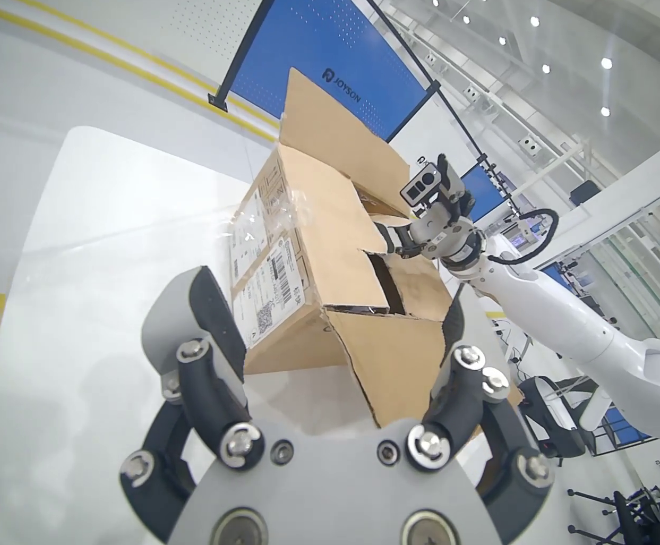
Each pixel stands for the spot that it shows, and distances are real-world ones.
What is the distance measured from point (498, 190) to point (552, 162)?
8.882ft

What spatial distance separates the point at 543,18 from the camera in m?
4.00

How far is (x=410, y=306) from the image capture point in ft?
1.16

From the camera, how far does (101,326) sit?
0.771 feet

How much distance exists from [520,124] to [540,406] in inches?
233.05

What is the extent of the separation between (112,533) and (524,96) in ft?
25.54

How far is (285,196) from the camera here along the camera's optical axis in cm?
27.2

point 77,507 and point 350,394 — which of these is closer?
point 77,507

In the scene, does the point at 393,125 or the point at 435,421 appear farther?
the point at 393,125

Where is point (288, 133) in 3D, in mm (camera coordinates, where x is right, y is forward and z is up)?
(-54, 329, 182)

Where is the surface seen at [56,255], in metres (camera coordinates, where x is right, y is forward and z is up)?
(-0.270, 0.241, 0.017)

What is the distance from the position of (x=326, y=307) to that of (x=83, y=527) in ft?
0.76

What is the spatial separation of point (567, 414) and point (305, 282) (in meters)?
3.08

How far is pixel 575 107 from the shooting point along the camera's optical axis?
449.3 centimetres

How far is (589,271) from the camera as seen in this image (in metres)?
4.54

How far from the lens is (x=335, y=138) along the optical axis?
38.7cm

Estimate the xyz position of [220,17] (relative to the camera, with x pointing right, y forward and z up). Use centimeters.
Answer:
(-67.2, 145.1, 154.4)

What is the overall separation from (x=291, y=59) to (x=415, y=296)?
2079 millimetres

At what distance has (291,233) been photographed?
0.25m

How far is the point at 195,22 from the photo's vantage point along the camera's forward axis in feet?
4.73

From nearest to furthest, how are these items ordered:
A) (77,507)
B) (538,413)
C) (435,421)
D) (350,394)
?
(435,421) → (77,507) → (350,394) → (538,413)

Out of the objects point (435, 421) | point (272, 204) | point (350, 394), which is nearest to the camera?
point (435, 421)

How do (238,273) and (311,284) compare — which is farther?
(238,273)
